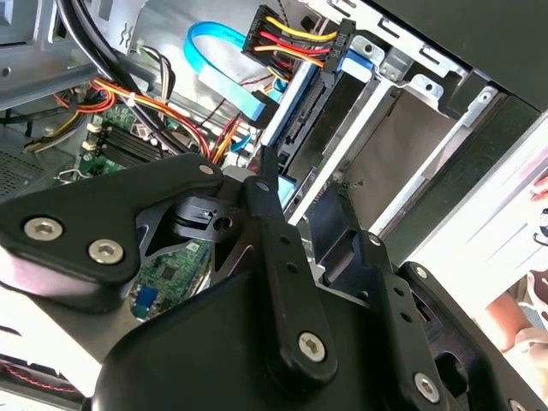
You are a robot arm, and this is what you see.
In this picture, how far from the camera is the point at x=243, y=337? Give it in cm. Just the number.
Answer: 6.7
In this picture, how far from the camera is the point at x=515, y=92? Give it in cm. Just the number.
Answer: 14.9
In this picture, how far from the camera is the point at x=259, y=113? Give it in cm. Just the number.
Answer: 13.7
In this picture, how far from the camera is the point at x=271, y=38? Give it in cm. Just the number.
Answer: 15.8
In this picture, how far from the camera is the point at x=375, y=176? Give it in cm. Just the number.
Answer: 27.8
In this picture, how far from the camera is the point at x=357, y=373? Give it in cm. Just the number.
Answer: 7.1
